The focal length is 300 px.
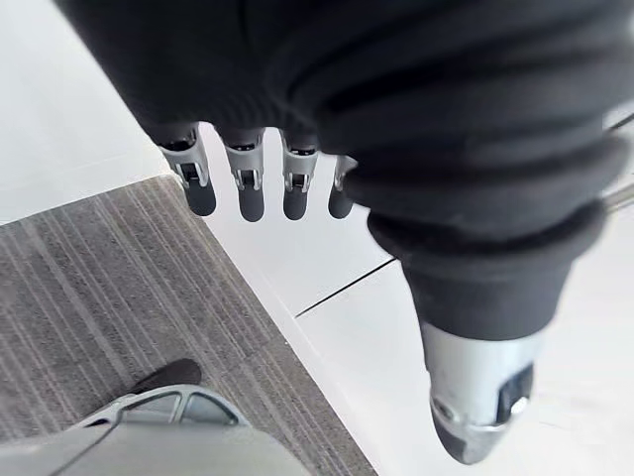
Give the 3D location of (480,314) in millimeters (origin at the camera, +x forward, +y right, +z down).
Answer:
(63, 33, 15)

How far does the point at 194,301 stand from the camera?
0.61m

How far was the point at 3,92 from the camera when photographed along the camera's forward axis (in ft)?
1.09

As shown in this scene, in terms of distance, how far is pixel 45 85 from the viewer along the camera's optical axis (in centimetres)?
35.5

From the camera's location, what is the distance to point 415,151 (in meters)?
0.05

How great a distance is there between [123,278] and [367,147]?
2.142 feet

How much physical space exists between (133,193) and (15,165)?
0.21 metres

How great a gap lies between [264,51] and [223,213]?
23.36 inches

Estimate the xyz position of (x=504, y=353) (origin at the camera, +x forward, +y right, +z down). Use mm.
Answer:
(67, 40, 24)

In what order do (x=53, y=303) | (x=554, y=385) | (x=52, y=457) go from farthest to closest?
(x=53, y=303), (x=554, y=385), (x=52, y=457)

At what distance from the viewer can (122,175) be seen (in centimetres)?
60.0

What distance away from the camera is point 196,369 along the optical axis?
0.57 metres

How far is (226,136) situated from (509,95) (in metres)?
0.11

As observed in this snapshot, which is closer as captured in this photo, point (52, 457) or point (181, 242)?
point (52, 457)

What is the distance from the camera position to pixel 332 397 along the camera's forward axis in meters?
0.63

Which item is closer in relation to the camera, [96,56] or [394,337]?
[96,56]

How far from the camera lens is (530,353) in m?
0.07

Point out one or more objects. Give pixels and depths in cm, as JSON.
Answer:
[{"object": "floor", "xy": [99, 287], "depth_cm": 55.2}]
